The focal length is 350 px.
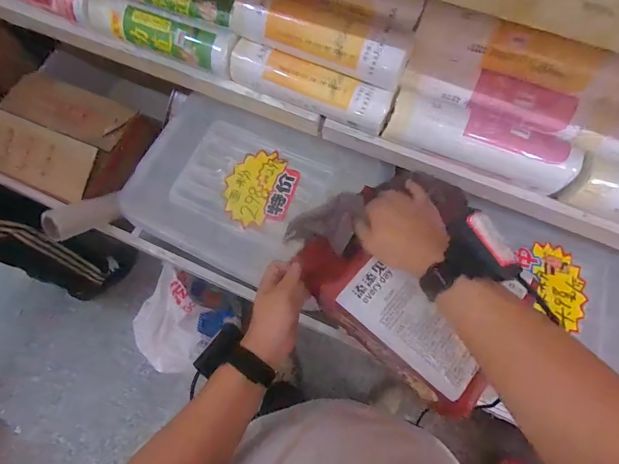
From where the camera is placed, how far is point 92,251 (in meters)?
1.256

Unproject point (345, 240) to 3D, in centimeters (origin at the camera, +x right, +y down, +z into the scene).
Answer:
(4.7, 1.1, 47.0)

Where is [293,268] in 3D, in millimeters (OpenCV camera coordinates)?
(-23, 48, 469)

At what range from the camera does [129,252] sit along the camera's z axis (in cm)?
136.2

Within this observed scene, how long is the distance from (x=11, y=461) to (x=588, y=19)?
1.829m

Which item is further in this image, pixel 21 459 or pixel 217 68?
pixel 21 459

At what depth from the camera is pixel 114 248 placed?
4.300 ft

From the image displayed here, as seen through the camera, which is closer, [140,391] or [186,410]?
[186,410]

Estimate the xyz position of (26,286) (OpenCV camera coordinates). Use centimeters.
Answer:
(-106.0, 20.1, 125.9)

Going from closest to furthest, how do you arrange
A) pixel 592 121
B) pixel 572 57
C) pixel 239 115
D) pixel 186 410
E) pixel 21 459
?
pixel 186 410 < pixel 572 57 < pixel 592 121 < pixel 239 115 < pixel 21 459

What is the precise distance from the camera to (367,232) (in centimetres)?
44.0

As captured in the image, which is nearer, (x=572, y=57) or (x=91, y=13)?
(x=572, y=57)

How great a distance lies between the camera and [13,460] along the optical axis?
119.5cm

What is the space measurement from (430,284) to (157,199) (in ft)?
1.578

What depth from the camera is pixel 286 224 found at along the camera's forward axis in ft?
1.939

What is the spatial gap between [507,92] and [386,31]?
18.3 cm

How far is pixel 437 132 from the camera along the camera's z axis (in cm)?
46.6

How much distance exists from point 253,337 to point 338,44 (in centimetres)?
37.5

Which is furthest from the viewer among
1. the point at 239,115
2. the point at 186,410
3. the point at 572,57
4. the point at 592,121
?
the point at 239,115

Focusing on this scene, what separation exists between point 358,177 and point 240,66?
0.257 m

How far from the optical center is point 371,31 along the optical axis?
0.415 metres

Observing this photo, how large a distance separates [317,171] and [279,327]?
0.966 feet

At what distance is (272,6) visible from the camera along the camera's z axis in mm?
441
